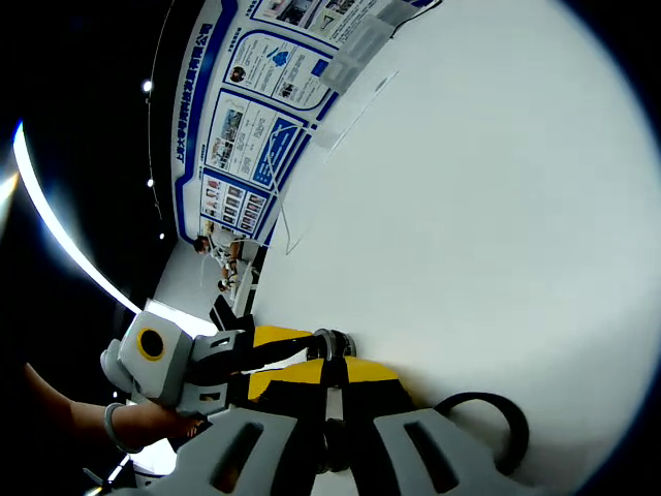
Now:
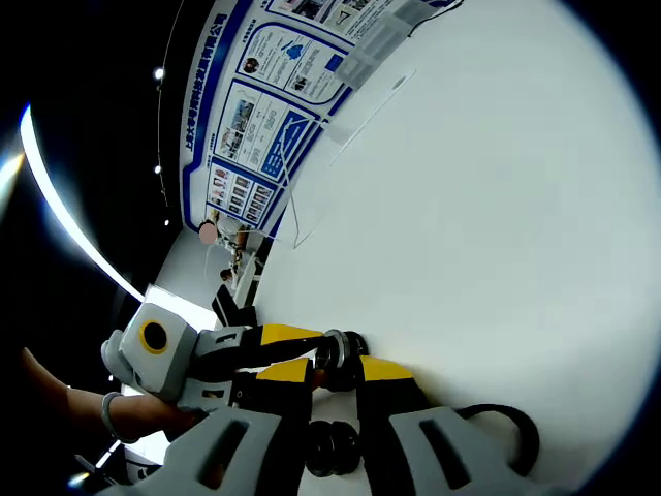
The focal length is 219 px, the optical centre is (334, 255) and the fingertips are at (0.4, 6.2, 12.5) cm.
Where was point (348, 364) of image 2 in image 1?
[337, 362]
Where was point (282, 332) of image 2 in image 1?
[273, 333]
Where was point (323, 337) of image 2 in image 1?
[312, 337]
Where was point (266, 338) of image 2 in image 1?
[258, 340]
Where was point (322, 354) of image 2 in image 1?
[312, 354]
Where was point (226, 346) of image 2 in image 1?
[221, 350]
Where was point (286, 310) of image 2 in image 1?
[281, 314]
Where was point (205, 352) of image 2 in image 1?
[200, 357]
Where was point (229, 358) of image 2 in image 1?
[224, 361]
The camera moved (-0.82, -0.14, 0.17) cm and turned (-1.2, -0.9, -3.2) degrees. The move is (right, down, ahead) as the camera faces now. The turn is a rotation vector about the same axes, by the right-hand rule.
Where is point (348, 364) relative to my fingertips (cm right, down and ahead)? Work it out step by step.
In image 1: (337, 362)
Lens distortion: too large to triangulate
Depth ≈ 11.9 cm
Right of the camera ≈ 0.8 cm
Down from the camera ≈ 6.5 cm
Offset = (right, down, depth) - fingertips = (0.8, 6.5, 11.9) - (0.4, 6.2, 12.5) = (0.4, 0.3, -0.6) cm
Is that point where the fingertips would close? yes
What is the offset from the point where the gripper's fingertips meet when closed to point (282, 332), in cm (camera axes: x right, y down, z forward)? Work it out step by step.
In image 1: (273, 333)
Lens distortion: too large to triangulate
Depth ≈ 14.6 cm
Right of the camera ≈ -3.7 cm
Down from the camera ≈ 5.5 cm
Offset = (right, down, depth) - fingertips = (-3.7, 5.5, 14.6) - (0.4, 6.2, 12.5) = (-4.1, -0.7, 2.1) cm
Is that point where the fingertips would close? no
